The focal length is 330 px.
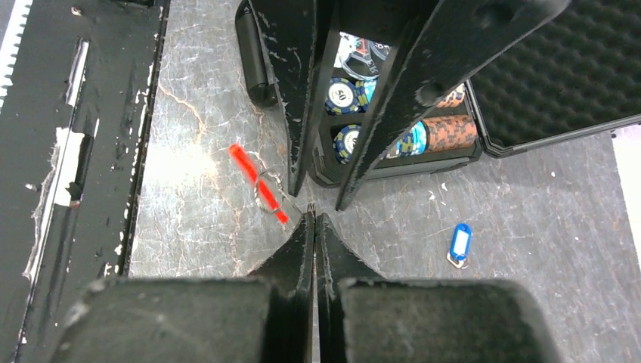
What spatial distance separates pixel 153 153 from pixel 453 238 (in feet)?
1.167

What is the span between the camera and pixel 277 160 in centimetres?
36.1

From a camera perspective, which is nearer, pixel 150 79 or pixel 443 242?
pixel 150 79

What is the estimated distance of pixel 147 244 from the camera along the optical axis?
0.304 metres

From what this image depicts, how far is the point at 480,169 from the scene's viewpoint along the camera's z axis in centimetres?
44.6

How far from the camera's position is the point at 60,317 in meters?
0.271

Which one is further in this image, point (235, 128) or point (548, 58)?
point (548, 58)

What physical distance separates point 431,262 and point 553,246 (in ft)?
0.670

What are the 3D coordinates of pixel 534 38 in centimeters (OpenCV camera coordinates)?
(26.5, -17.8, 39.9)

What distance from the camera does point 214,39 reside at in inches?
14.65

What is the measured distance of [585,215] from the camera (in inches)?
19.20

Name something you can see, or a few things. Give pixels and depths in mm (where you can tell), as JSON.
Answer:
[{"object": "red strip", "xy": [243, 162], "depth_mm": 349}, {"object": "keyring", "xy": [266, 194]}]

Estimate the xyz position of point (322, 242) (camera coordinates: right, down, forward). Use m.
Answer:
(0.001, 0.020, 0.107)

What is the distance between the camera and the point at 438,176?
423 mm

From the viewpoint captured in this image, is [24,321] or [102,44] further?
[102,44]

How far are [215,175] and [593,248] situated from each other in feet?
1.776

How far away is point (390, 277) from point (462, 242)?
0.108 meters

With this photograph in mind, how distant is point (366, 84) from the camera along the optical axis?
0.348 meters
